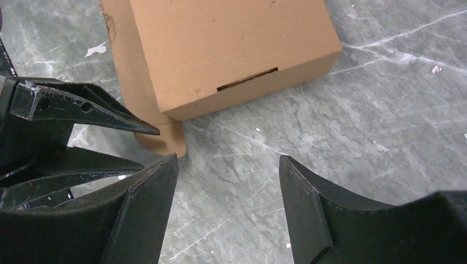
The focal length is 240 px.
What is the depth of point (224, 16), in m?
0.232
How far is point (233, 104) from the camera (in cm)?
28.0
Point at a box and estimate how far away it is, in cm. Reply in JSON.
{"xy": [213, 52], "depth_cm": 23.0}
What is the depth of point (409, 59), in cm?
26.3
